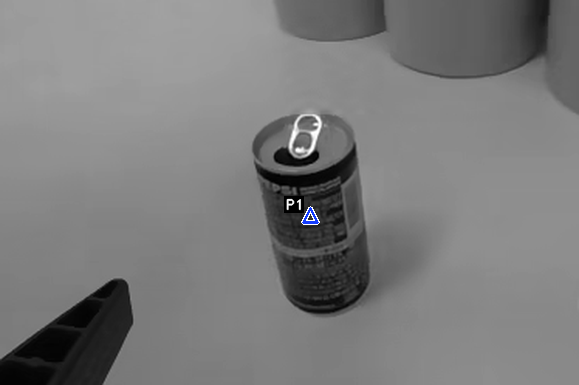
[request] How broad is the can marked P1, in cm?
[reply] 5.1
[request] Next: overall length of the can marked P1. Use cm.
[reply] 11.3
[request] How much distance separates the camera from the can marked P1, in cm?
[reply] 30.1
